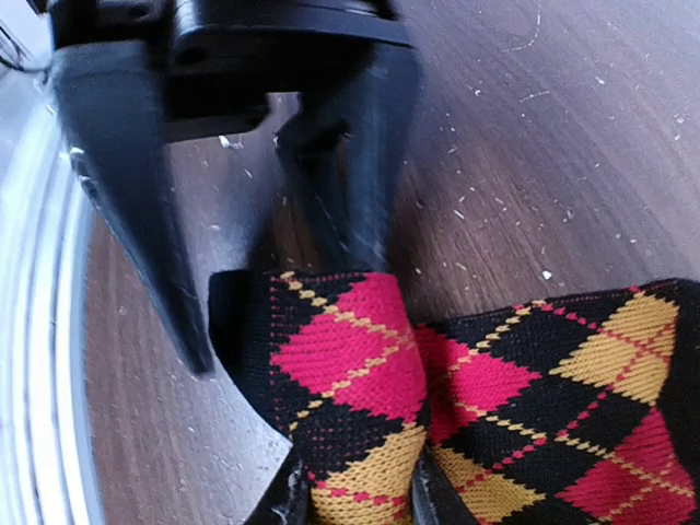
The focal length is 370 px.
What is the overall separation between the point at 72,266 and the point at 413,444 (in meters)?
0.20

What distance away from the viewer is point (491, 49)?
0.547 ft

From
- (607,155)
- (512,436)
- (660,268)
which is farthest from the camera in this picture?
(607,155)

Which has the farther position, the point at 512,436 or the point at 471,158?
the point at 471,158

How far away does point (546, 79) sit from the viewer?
0.499 feet

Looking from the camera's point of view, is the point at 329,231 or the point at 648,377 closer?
the point at 648,377

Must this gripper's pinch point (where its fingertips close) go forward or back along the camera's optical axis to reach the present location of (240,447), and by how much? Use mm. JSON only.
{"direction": "forward", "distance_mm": 21}

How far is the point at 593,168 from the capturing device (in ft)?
0.42

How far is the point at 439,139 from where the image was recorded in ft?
0.48

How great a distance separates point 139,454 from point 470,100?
0.21m

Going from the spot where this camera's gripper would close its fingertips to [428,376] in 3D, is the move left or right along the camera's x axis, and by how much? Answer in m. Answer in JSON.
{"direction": "right", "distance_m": 0.019}

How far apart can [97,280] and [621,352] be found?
216 millimetres

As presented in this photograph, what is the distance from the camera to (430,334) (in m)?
0.10

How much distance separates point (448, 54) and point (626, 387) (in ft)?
0.56

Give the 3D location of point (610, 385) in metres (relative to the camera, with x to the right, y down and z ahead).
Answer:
(0.069, 0.034, 0.080)

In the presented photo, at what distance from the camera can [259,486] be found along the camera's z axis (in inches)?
4.18

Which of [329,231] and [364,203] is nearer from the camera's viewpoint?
[364,203]

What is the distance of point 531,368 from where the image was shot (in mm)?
89

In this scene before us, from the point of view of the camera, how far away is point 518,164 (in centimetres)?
13.6

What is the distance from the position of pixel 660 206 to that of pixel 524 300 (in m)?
0.08

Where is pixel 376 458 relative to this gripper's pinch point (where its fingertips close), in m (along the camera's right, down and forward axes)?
(0.003, -0.016, -0.026)

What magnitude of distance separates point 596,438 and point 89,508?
0.20 metres

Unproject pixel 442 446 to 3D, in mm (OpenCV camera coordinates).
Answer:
(24, 51, 92)

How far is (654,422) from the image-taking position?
7.2cm

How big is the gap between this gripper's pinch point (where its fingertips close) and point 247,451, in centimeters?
4.4

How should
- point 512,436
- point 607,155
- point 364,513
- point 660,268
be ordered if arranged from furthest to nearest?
1. point 607,155
2. point 660,268
3. point 512,436
4. point 364,513

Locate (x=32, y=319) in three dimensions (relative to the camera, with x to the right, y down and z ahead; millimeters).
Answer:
(-185, 34, 156)
